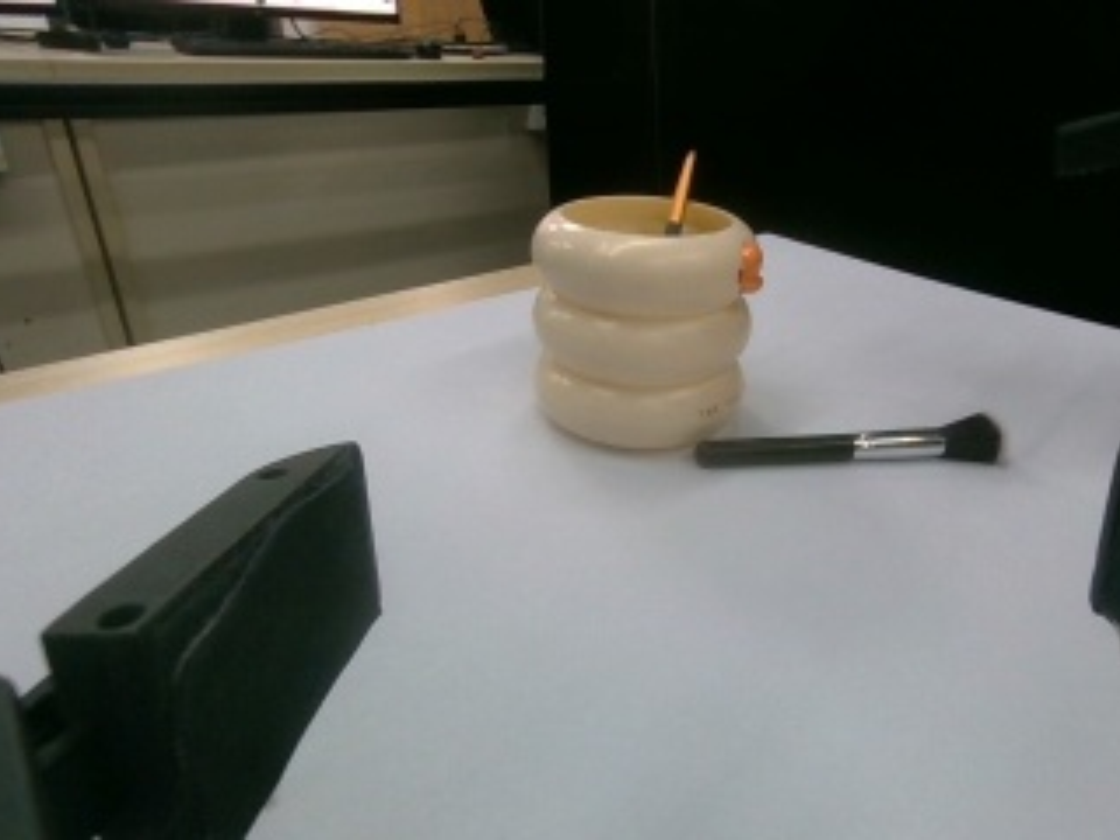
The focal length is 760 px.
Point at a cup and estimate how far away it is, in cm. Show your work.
Location: (642, 323)
Opposite edges: (537, 323), (750, 323)
Size in pixels = 750 - 537 = 213 px
Real size: about 9.6 cm
Distance = focal length * real size / size in pixels = 760 * 9.6 / 213 = 34.3 cm
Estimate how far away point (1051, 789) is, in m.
0.205
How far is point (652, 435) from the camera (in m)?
0.342
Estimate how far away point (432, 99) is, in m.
1.233
